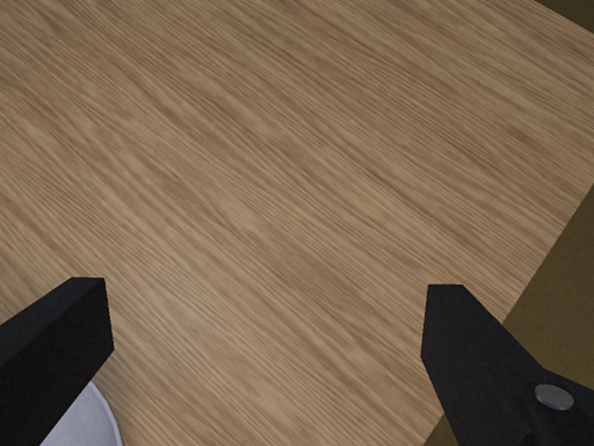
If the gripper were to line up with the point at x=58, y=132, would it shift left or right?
left
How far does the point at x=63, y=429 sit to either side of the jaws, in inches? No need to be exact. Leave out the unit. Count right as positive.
-8
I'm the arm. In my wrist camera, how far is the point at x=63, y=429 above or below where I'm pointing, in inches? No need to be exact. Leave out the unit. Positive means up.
-9
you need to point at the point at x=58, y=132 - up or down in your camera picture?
up
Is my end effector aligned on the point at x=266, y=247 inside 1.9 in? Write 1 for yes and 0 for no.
0
